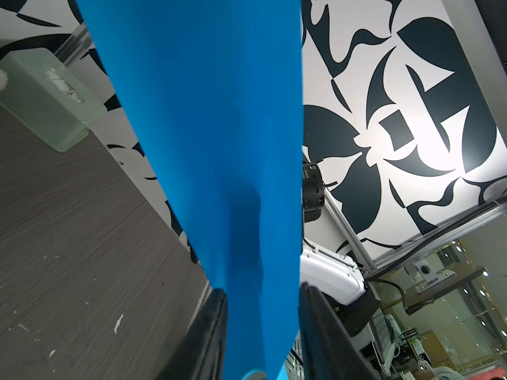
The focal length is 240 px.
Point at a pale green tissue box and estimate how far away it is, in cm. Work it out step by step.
Location: (48, 99)
Opposite edges: (22, 123), (67, 69)
Size in pixels = √((67 - 22)² + (123 - 69)²) = 70 px
True size ≈ 15.5 cm
Distance = focal length · true size / size in pixels = 240 · 15.5 / 70 = 53.1 cm
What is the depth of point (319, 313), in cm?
7.7
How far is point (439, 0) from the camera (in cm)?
59.4
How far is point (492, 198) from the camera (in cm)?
69.5
